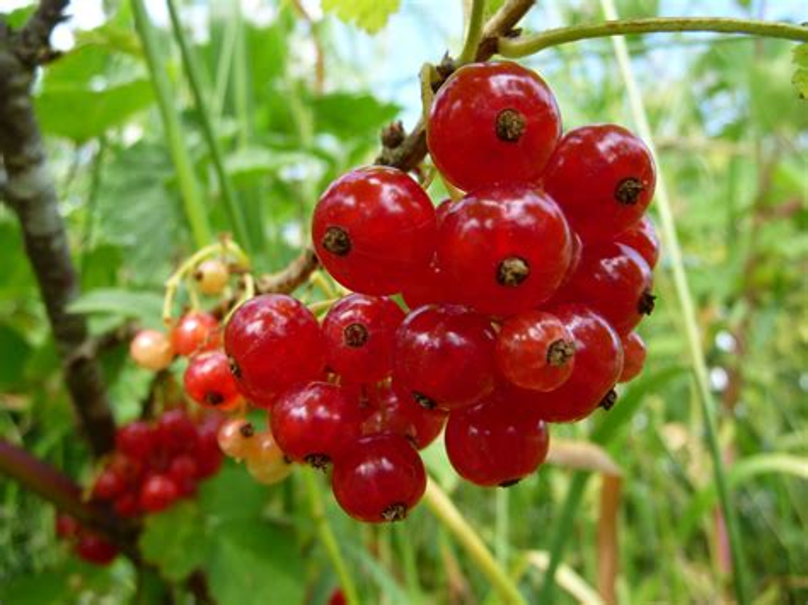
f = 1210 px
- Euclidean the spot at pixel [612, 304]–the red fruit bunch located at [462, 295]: 12 millimetres
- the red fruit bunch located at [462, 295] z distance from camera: 81 millimetres
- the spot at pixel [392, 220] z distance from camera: 80 millimetres
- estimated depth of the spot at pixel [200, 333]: 111 millimetres
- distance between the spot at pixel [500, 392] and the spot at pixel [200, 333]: 35 millimetres
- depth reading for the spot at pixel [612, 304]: 86 millimetres
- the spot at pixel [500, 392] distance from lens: 87 millimetres
